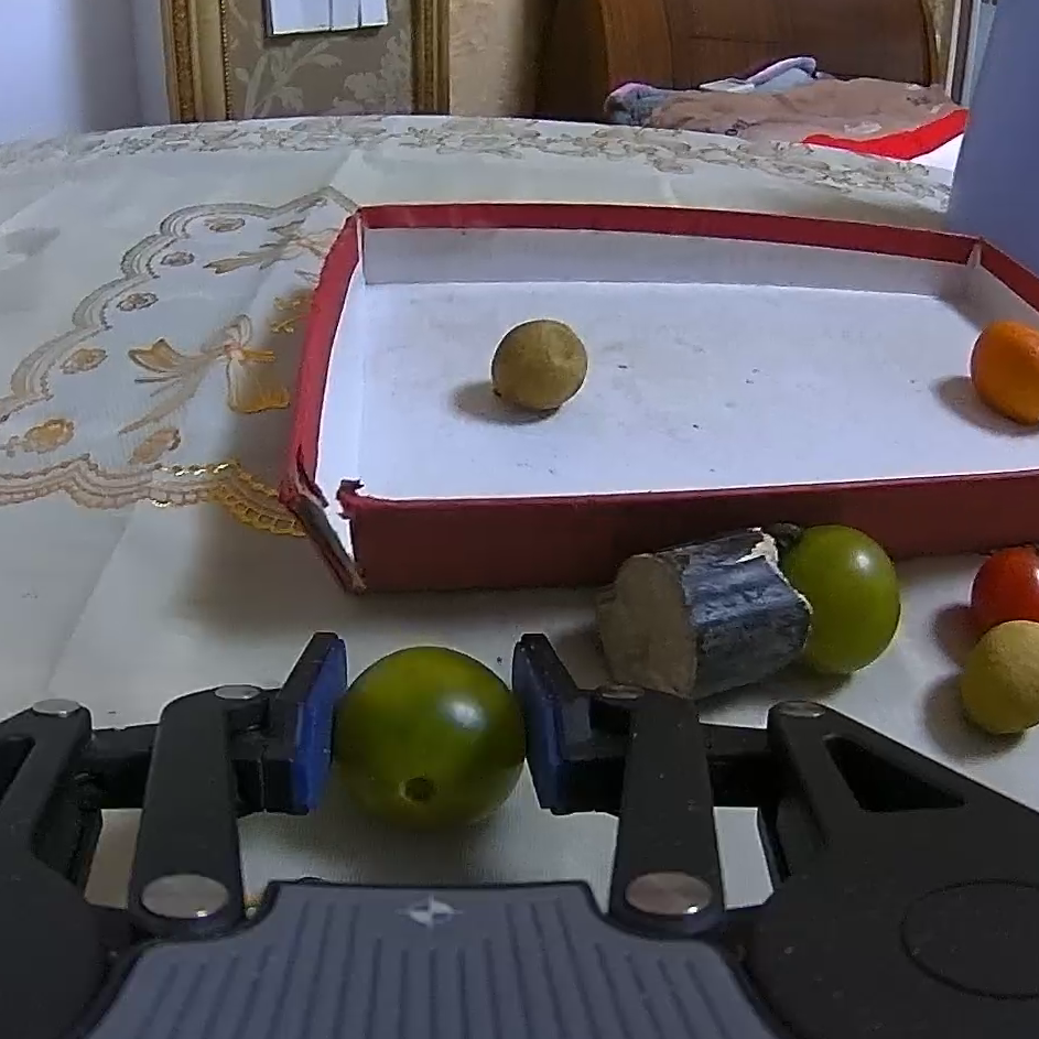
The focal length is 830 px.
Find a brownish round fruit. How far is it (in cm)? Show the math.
Pixel: (539, 368)
Edge pixels: (502, 402), (574, 330)
Span in the image = sqrt((574 - 502)^2 + (402 - 330)^2) = 102 px
Physical span ≈ 3.3 cm
Depth = focal length * physical span / span in the image = 830 * 3.3 / 102 = 26.9 cm
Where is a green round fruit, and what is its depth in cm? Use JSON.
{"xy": [432, 759], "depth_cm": 12.3}
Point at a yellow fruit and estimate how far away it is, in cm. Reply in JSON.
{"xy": [1013, 677], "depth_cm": 14.8}
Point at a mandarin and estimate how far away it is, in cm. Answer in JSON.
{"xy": [1021, 370], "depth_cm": 25.1}
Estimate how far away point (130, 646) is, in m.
0.18
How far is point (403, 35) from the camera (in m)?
1.01
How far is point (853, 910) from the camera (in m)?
0.05
